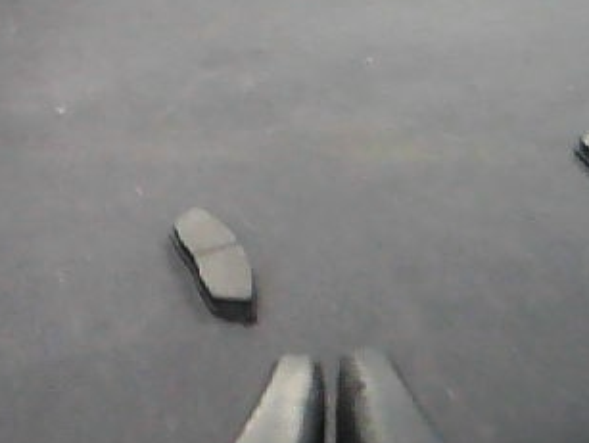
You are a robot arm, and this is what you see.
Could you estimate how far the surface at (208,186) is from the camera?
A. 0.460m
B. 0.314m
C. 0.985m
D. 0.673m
D
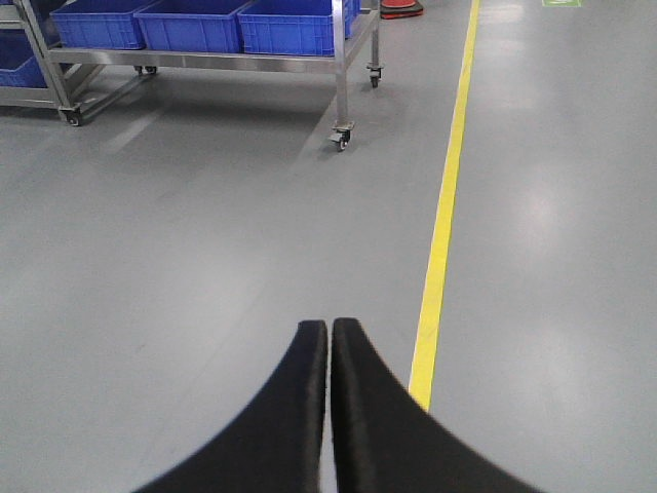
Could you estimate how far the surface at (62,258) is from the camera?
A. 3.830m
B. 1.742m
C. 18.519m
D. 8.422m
B
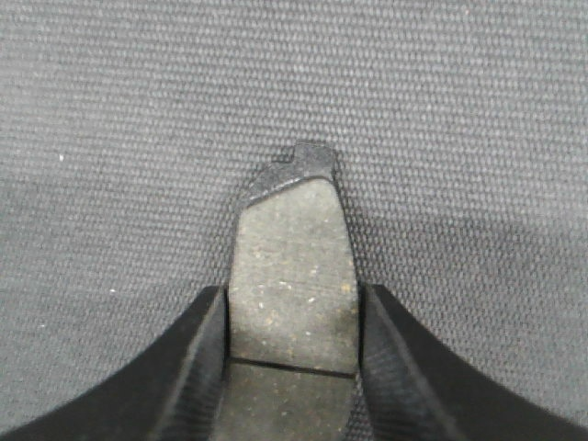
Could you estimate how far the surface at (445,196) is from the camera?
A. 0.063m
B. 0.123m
B
